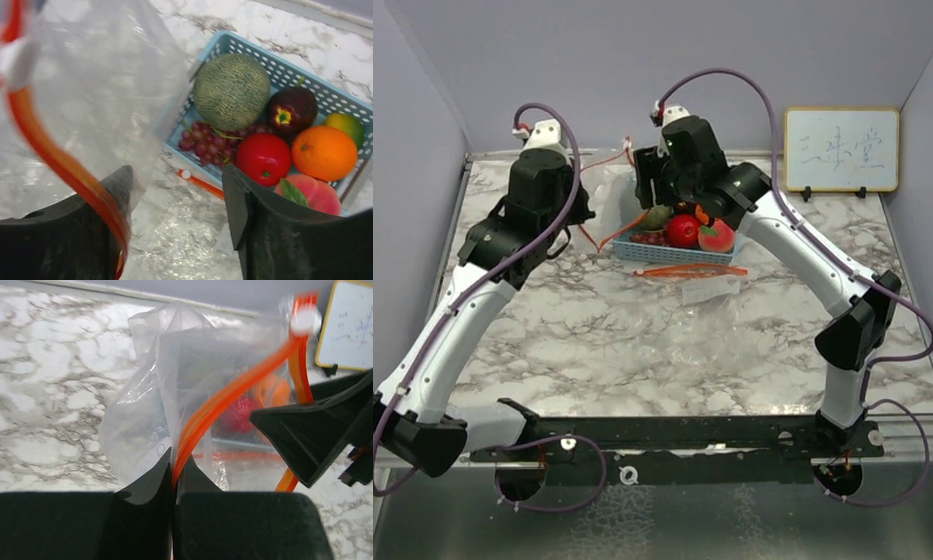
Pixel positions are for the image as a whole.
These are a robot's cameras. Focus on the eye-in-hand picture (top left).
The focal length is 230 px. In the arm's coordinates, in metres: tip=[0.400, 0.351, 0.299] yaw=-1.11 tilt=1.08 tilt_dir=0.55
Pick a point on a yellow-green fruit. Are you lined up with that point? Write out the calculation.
Yellow-green fruit: pixel (348, 123)
Spot straight below the gripper: (205, 179)
Offset right in the picture ≈ 0.217 m
Offset up in the picture ≈ 0.075 m
Picture right, in the arm's axes = (cos(yaw), sin(yaw)) = (cos(-1.11), sin(-1.11)) = (0.445, -0.896)
Picture up, in the arm's axes = (-sin(yaw), cos(yaw)) = (0.896, 0.445)
Move = offset right × picture right + offset up × picture up = 0.217 × (0.445, -0.896) + 0.075 × (0.896, 0.445) = (0.164, -0.161) m
Target = tip + move = (0.400, 0.351) + (0.164, -0.161) = (0.564, 0.190) m
Length of the move = √(0.164² + (-0.161)²) = 0.230 m
Lined up (within 0.02 m)? 0.230 ≥ 0.02, so no
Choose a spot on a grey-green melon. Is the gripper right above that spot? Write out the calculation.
Grey-green melon: pixel (232, 90)
Spot straight below the gripper: (205, 179)
Offset right in the picture ≈ 0.048 m
Offset up in the picture ≈ 0.114 m
Picture right, in the arm's axes = (cos(yaw), sin(yaw)) = (cos(-1.11), sin(-1.11)) = (0.445, -0.896)
Picture up, in the arm's axes = (-sin(yaw), cos(yaw)) = (0.896, 0.445)
Move = offset right × picture right + offset up × picture up = 0.048 × (0.445, -0.896) + 0.114 × (0.896, 0.445) = (0.124, 0.008) m
Target = tip + move = (0.400, 0.351) + (0.124, 0.008) = (0.524, 0.359) m
Length of the move = √(0.124² + 0.008²) = 0.124 m
Lined up (within 0.02 m)? 0.124 ≥ 0.02, so no
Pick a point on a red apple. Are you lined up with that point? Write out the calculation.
Red apple: pixel (263, 159)
Spot straight below the gripper: (205, 179)
Offset right in the picture ≈ 0.088 m
Offset up in the picture ≈ 0.024 m
Picture right, in the arm's axes = (cos(yaw), sin(yaw)) = (cos(-1.11), sin(-1.11)) = (0.445, -0.896)
Picture up, in the arm's axes = (-sin(yaw), cos(yaw)) = (0.896, 0.445)
Move = offset right × picture right + offset up × picture up = 0.088 × (0.445, -0.896) + 0.024 × (0.896, 0.445) = (0.061, -0.068) m
Target = tip + move = (0.400, 0.351) + (0.061, -0.068) = (0.461, 0.283) m
Length of the move = √(0.061² + (-0.068)²) = 0.091 m
Lined up (within 0.02 m)? 0.091 ≥ 0.02, so no
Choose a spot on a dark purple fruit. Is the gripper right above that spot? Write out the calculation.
Dark purple fruit: pixel (291, 109)
Spot straight below the gripper: (205, 179)
Offset right in the picture ≈ 0.126 m
Offset up in the picture ≈ 0.087 m
Picture right, in the arm's axes = (cos(yaw), sin(yaw)) = (cos(-1.11), sin(-1.11)) = (0.445, -0.896)
Picture up, in the arm's axes = (-sin(yaw), cos(yaw)) = (0.896, 0.445)
Move = offset right × picture right + offset up × picture up = 0.126 × (0.445, -0.896) + 0.087 × (0.896, 0.445) = (0.134, -0.074) m
Target = tip + move = (0.400, 0.351) + (0.134, -0.074) = (0.534, 0.277) m
Length of the move = √(0.134² + (-0.074)²) = 0.153 m
Lined up (within 0.02 m)? 0.153 ≥ 0.02, so no
